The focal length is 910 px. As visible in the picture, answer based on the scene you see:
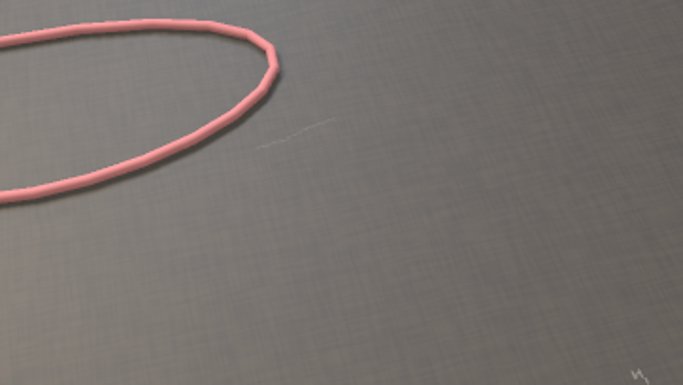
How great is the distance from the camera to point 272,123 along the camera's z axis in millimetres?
348

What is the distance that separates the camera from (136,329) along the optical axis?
0.983ft

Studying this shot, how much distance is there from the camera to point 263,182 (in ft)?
1.09

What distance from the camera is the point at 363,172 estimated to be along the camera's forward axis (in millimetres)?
337

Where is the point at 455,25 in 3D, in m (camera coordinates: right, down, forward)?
(0.047, -0.069, 0.379)

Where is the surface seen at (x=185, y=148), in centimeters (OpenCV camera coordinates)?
(-5.9, -1.7, 33.9)

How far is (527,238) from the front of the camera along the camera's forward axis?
1.062 ft

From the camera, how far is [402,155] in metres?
0.34

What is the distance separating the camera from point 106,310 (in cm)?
30.3

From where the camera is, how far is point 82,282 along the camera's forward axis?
1.013ft

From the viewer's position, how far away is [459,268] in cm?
31.6
